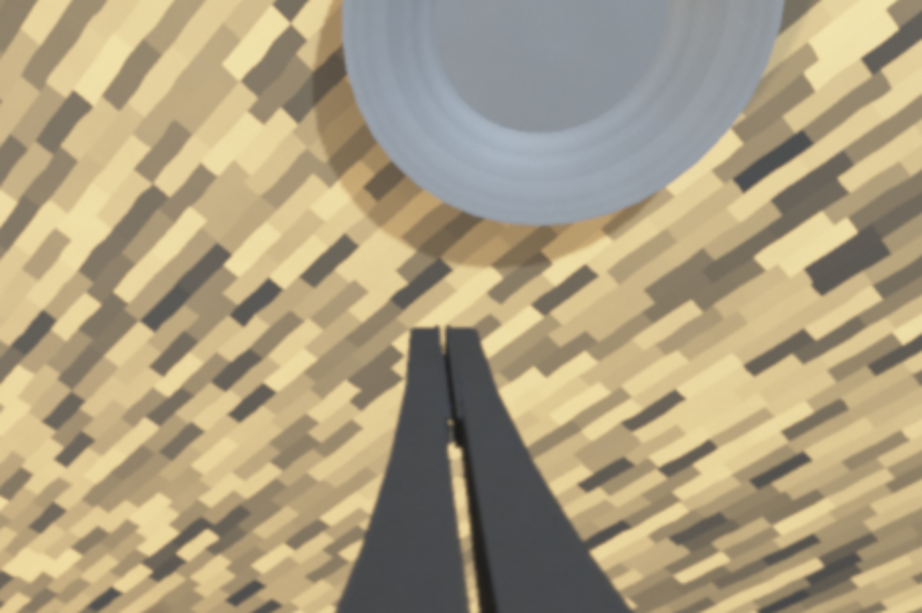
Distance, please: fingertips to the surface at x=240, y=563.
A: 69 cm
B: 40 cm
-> B: 40 cm
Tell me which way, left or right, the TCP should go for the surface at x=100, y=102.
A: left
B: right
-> A: left
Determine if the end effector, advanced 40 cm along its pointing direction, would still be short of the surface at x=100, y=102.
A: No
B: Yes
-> A: No
